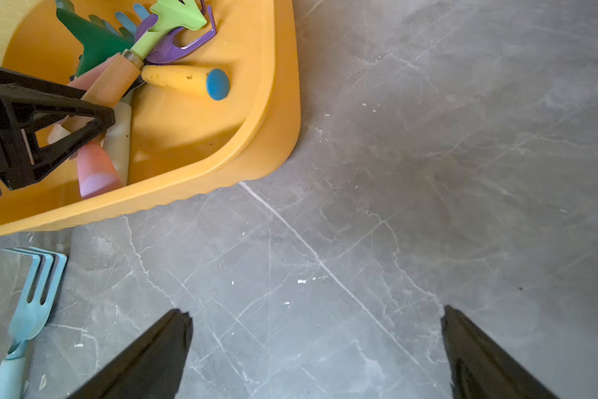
Looking at the image, how far left or right of the fingertips is the pale blue handle seen at 8,384?
left 29.5 cm

Check the wrist cam and decide if the hand goes up or down to aim at the pale blue handle seen at 8,384.
down

How far ahead along the tool axis is the pale blue handle seen at 8,384 from the TCP?
approx. 8.3 cm

